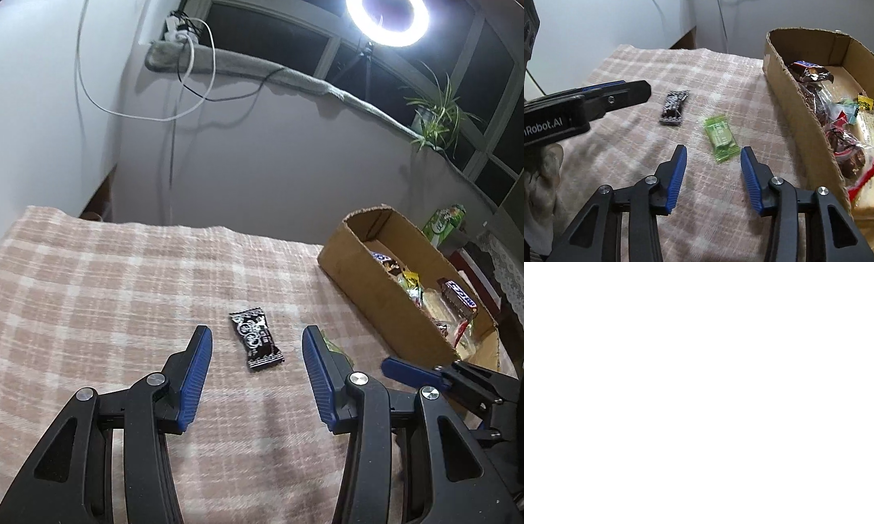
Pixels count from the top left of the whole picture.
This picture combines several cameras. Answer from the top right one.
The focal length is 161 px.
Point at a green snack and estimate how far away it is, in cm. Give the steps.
Position in the image: (721, 138)
Edges: (709, 141), (731, 133)
Span in pixels = √((731 − 709)² + (141 − 133)²) = 23 px
True span ≈ 2.3 cm
Depth = focal length × true span / span in pixels = 161 × 2.3 / 23 = 16.1 cm
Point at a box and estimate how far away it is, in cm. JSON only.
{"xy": [797, 111], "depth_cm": 11.6}
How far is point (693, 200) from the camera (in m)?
0.122
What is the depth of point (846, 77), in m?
0.180
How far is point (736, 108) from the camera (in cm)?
17.8
